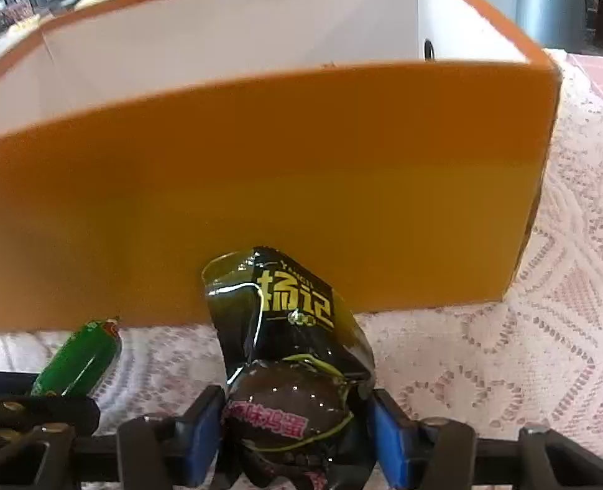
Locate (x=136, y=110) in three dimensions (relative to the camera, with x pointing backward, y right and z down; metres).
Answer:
(-0.136, -0.051, -0.043)

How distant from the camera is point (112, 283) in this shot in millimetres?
195

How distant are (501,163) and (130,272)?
0.498 feet

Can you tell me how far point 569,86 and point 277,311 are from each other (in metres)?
0.372

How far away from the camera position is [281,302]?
0.469 feet

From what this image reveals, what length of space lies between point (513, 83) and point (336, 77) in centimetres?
5.6

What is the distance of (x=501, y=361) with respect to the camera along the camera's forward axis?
18.3 cm

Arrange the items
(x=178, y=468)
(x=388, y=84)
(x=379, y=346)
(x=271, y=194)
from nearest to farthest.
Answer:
(x=178, y=468)
(x=388, y=84)
(x=271, y=194)
(x=379, y=346)

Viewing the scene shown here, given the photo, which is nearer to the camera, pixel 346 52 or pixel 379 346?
pixel 379 346

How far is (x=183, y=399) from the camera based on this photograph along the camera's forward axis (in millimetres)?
190

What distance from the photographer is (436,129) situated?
0.142m

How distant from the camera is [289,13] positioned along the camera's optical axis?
30.9 cm

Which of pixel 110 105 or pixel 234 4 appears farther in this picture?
pixel 234 4

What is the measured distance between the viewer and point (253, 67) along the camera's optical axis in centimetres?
33.8

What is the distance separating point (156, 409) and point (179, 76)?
0.848 feet

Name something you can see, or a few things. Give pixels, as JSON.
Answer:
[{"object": "white lace tablecloth", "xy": [584, 367]}]

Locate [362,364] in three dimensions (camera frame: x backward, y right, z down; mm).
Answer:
(-141, 19, 37)

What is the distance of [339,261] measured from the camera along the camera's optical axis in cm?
18.4
